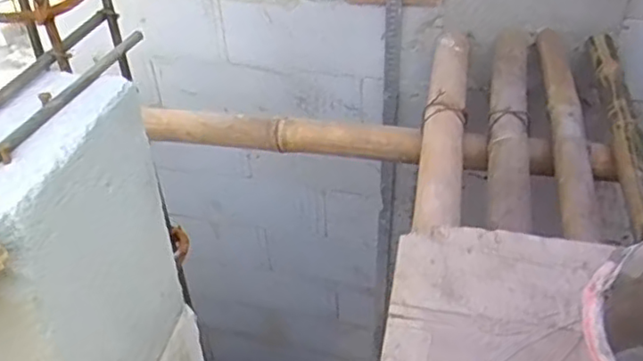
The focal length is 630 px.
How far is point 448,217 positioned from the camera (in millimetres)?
957

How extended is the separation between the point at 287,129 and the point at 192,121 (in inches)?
8.46

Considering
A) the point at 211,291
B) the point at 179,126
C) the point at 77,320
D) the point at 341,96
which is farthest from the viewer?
the point at 211,291

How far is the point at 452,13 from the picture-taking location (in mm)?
1492

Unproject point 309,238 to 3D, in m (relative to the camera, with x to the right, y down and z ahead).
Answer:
(-0.041, 0.189, 2.051)

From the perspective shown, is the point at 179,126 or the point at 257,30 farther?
the point at 257,30

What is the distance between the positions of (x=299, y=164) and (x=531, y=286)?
1.135 meters

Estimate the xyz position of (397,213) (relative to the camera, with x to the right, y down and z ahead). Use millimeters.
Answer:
(223, 97, 1840)

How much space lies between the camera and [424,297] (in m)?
0.807

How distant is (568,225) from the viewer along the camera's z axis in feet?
3.076

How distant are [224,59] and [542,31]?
2.728ft

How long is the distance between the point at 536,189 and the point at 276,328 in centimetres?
147.8

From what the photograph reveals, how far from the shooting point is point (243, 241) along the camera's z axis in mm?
2144

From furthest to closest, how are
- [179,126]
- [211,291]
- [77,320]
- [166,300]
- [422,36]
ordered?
[211,291]
[422,36]
[179,126]
[166,300]
[77,320]

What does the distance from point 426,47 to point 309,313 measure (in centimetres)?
113.6

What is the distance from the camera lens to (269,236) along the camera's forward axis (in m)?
2.099

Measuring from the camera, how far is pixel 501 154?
1.074m

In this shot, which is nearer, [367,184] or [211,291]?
[367,184]

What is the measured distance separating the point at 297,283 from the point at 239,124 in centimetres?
100.7

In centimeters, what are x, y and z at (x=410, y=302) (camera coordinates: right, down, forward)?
(11.3, 15.5, 80.1)

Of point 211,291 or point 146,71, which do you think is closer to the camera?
point 146,71

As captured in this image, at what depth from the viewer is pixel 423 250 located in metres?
0.868

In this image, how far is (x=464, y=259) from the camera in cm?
85.9
